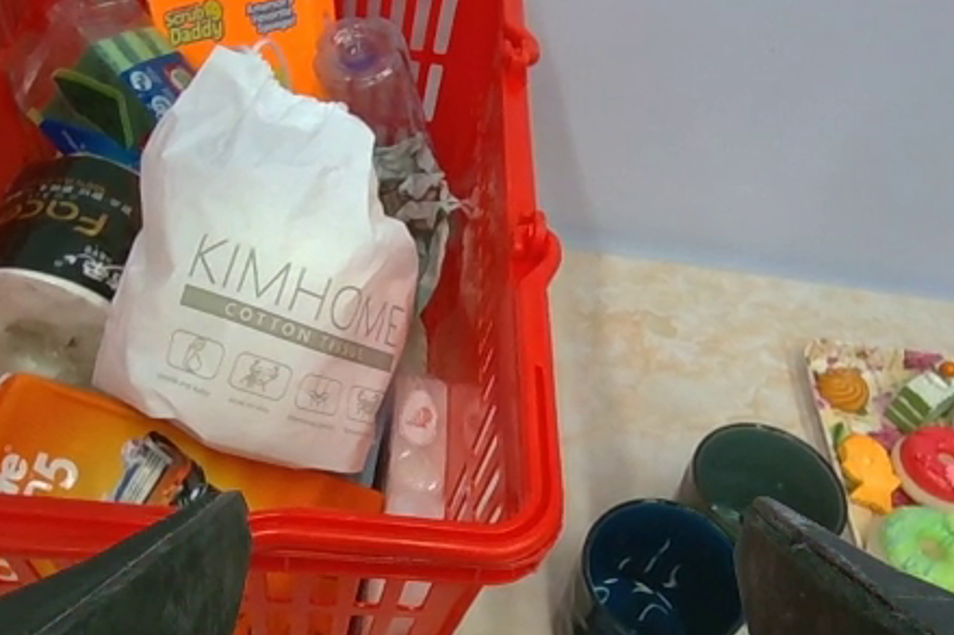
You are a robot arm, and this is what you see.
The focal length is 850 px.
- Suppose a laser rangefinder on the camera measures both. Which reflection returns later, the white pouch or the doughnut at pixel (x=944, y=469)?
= the doughnut
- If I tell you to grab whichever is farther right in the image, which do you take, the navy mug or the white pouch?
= the navy mug
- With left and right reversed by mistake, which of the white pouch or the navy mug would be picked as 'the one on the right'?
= the white pouch
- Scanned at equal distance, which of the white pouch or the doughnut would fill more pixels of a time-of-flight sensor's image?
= the white pouch
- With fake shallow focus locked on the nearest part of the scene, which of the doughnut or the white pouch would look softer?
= the doughnut
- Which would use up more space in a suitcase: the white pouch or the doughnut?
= the white pouch
